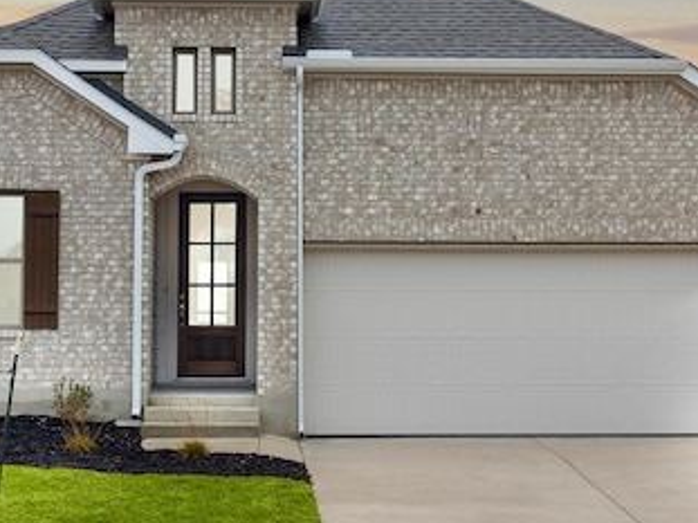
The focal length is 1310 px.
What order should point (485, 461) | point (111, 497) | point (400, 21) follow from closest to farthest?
point (111, 497) < point (485, 461) < point (400, 21)

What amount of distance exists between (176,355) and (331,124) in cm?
355

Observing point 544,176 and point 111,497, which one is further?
point 544,176

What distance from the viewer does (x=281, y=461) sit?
44.5ft

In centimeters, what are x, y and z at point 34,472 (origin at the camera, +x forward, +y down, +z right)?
(1212, 195, -291)

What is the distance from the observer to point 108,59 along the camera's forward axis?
16.2 meters

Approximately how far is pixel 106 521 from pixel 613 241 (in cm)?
835

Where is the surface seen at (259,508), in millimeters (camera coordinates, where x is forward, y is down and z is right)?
(11180, 2086, -763)

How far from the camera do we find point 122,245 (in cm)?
1550

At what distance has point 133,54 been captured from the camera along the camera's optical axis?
16.0m

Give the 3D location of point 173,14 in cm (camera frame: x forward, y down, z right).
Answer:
(1606, -306, -217)

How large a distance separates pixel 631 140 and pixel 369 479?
603 cm

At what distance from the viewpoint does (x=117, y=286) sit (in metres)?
15.5

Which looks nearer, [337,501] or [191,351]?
[337,501]

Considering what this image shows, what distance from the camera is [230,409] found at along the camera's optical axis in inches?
600

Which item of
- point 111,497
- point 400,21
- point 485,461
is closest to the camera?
point 111,497

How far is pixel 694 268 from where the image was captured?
16.7 m

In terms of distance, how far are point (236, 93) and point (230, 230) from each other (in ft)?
6.03

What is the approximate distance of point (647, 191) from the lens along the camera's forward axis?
1649cm

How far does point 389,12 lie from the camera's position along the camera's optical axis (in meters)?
17.7

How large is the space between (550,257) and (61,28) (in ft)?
23.1

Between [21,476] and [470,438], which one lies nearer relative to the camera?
[21,476]

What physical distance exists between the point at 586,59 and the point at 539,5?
213cm
